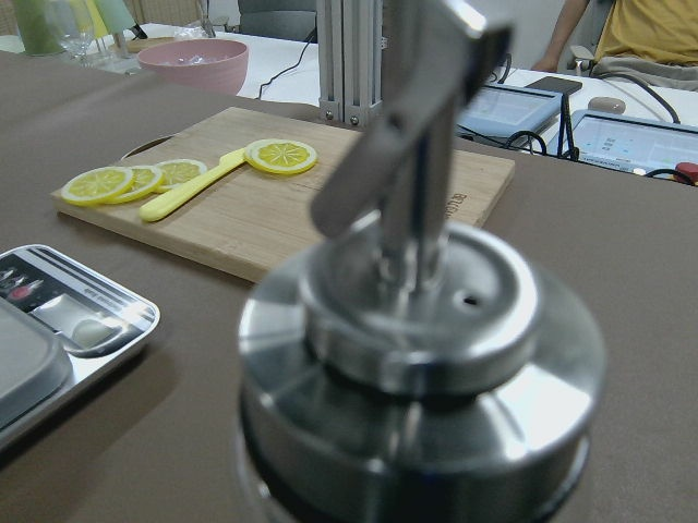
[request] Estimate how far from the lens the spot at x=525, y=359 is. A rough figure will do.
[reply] approx. 8 cm
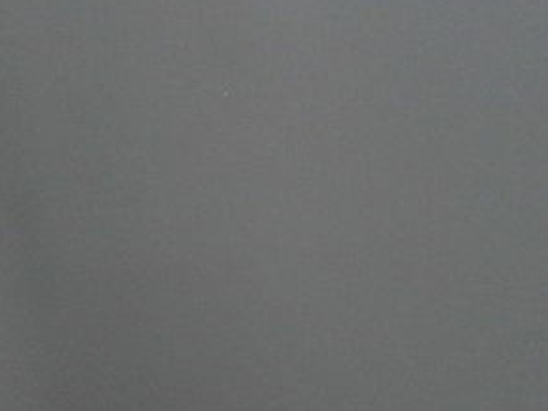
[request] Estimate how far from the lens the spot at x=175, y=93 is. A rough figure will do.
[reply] approx. 39 cm
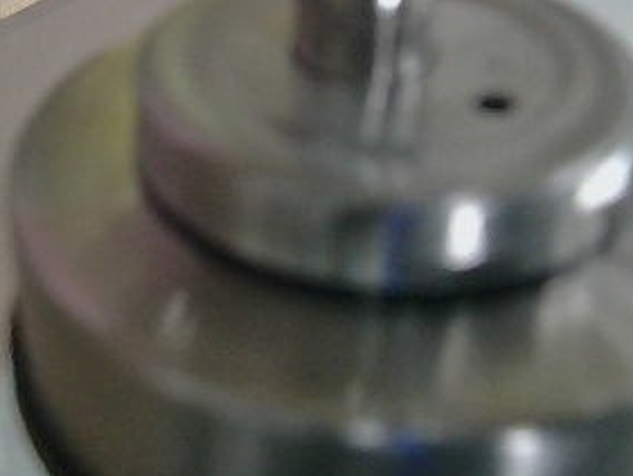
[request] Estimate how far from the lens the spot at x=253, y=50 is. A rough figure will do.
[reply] approx. 17 cm
